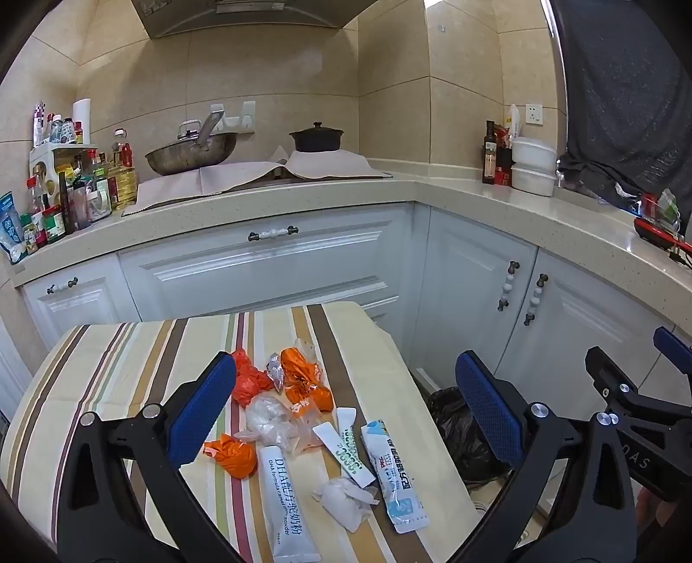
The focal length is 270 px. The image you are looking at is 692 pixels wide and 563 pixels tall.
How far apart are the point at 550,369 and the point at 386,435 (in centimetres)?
44.3

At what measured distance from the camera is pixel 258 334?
454 mm

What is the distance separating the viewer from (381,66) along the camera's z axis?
33.42 inches

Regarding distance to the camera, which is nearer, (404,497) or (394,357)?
(404,497)

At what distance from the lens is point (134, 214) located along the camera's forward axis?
0.446m

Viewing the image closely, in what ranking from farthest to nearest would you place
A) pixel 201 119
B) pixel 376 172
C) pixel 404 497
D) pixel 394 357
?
1. pixel 201 119
2. pixel 376 172
3. pixel 394 357
4. pixel 404 497

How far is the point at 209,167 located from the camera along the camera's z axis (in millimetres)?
626

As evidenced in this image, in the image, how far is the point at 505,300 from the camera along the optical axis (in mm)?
507

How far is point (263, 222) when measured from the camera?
58.4 cm

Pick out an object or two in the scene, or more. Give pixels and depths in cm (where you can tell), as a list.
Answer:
- countertop (268, 199): 55.4 cm
- black pot (316, 137): 77.9 cm
- clear crumpled plastic bag (270, 418)
- striped tablecloth (108, 381)
- white DHA tube (283, 503): 18.0 cm
- wok (190, 154): 58.4 cm

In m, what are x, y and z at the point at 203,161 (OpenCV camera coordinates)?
(-0.409, -0.337, 0.630)

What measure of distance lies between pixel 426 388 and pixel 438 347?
203 millimetres

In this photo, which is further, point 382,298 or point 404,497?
point 382,298

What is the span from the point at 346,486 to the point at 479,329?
0.552 metres

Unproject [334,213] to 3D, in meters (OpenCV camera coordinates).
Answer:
(-0.032, -0.167, 0.656)

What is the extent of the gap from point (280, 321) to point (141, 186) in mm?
571

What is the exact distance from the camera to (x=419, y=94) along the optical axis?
28.89 inches

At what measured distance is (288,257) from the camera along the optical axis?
2.159ft
